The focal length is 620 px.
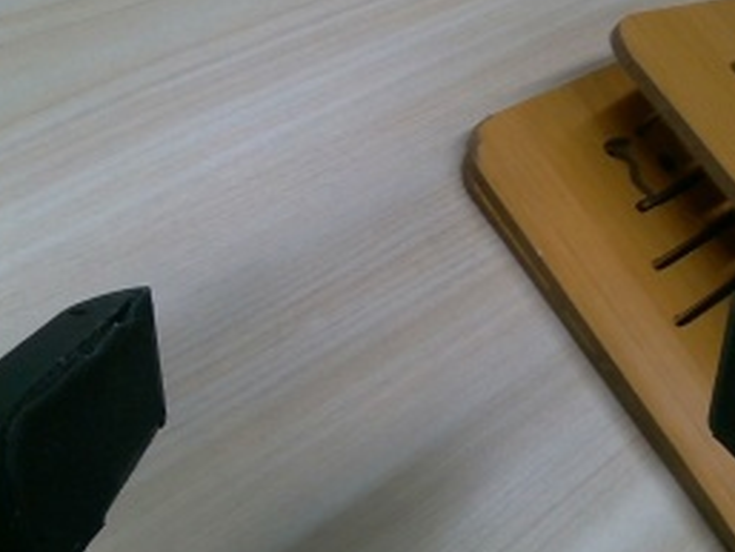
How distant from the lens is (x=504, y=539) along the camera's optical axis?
13.7 cm

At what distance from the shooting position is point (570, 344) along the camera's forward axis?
15.9 centimetres

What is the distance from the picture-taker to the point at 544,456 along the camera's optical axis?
146 millimetres

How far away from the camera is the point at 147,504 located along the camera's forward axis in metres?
0.127

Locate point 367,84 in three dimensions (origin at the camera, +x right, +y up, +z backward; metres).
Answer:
(0.000, 0.055, -0.179)

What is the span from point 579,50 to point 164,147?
0.441ft

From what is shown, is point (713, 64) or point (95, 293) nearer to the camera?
point (95, 293)

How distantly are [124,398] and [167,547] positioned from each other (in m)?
0.060

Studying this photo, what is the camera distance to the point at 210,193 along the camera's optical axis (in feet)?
0.514

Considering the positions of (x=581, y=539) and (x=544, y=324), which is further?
(x=544, y=324)

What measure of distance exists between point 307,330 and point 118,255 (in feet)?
0.155

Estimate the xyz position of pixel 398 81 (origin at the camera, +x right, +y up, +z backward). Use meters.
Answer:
(0.009, 0.057, -0.182)

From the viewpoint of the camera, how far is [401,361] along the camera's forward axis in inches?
5.86

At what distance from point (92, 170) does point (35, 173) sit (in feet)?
0.042

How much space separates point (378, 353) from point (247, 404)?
0.033 meters

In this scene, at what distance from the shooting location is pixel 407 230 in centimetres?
16.3

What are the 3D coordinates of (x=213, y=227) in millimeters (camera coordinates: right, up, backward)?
(-38, 12, -153)

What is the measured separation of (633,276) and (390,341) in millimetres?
67

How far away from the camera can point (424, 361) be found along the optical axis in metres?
0.150

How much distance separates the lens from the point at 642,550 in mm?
141
